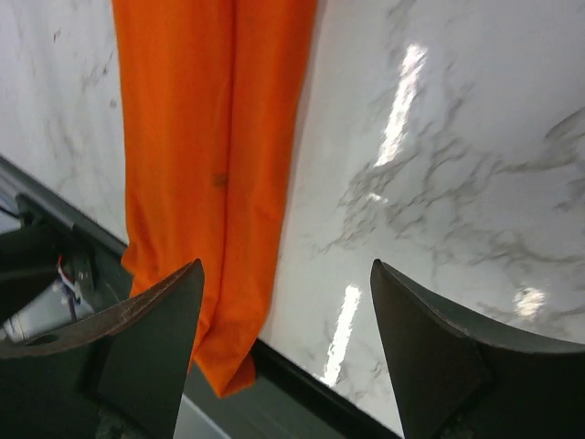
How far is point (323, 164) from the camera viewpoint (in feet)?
0.618

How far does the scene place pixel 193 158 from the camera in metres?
0.234

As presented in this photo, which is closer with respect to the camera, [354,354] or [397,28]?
[397,28]

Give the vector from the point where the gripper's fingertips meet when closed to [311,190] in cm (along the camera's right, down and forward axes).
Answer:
(1.3, -3.7, 5.0)

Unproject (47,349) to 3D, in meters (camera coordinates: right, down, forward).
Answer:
(-0.043, 0.023, 0.063)

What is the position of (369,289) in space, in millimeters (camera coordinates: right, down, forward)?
(43, 38, 197)

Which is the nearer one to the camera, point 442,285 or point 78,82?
point 442,285

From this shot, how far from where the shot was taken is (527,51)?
0.123m

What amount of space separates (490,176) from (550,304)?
58mm

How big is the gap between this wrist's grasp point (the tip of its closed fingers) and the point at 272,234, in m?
0.075

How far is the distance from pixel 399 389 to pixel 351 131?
11.3cm

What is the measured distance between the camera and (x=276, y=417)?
0.968ft

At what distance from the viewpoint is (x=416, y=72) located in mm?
146

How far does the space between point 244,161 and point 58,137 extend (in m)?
0.278

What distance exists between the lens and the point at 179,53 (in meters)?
0.218

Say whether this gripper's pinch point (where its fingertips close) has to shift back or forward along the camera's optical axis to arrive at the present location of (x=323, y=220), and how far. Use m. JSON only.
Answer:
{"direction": "forward", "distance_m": 0.051}

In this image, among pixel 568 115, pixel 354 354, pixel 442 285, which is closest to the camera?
pixel 568 115

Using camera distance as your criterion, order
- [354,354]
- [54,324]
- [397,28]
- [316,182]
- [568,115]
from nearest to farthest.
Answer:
[568,115] < [397,28] < [316,182] < [354,354] < [54,324]

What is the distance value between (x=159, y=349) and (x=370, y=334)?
139mm

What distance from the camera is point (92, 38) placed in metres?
0.278

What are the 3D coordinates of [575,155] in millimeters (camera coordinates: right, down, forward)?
(100, -23, 124)

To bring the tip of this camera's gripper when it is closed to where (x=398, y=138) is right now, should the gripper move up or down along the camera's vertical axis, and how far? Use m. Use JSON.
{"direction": "up", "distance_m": 0.057}

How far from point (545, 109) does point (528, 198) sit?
0.109 ft

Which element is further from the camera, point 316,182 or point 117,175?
point 117,175

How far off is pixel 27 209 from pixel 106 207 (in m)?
0.216

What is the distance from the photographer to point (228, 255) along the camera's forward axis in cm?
25.4

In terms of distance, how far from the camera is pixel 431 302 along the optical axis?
0.320 ft
